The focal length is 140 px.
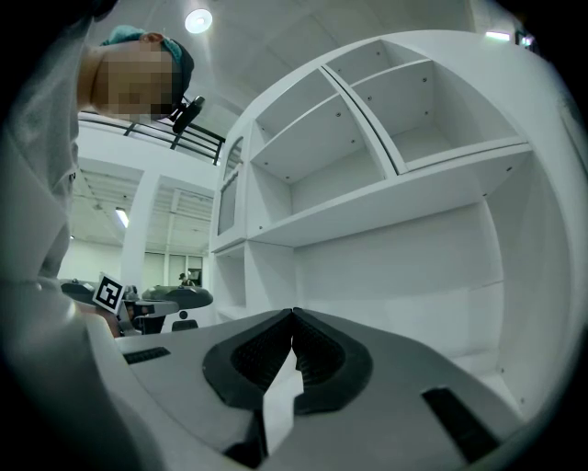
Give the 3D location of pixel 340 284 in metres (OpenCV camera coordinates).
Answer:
(0.160, 0.166, 0.473)

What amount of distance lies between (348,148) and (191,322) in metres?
1.235

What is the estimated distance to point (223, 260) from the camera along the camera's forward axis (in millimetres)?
591

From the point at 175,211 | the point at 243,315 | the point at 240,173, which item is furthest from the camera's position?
the point at 175,211

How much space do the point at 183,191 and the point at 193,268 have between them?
4764mm

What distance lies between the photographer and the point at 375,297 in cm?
38.8

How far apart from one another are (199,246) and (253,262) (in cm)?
516.9

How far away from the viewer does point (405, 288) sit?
0.334 m

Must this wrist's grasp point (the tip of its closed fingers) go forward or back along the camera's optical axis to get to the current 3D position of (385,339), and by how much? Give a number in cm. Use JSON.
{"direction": "back", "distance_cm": 5.3}

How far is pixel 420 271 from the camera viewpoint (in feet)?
1.030

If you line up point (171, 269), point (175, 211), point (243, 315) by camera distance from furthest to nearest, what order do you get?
point (171, 269) > point (175, 211) > point (243, 315)

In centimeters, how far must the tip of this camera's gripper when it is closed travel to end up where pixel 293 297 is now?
44.1

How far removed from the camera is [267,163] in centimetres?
51.0

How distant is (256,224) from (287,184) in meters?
0.297

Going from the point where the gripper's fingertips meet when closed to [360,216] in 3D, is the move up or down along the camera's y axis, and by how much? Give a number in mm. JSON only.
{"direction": "up", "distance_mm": 103}

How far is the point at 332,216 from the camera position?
0.949 ft

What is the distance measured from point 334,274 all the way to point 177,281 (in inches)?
261.62

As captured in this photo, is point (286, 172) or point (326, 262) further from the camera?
point (286, 172)

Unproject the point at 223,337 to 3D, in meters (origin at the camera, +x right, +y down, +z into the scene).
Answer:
(-0.038, 0.052, 0.059)

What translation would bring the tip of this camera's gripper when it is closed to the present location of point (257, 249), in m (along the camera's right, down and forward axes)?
(-0.116, -0.017, 0.329)

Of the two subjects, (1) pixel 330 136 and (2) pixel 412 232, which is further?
(1) pixel 330 136

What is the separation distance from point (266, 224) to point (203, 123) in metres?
4.175

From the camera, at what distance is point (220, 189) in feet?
2.028

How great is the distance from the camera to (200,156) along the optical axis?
1.830m

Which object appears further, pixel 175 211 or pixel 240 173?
pixel 175 211

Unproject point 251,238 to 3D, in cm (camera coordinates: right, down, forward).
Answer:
(-13.4, 0.1, 40.4)

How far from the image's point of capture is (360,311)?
40.9 cm
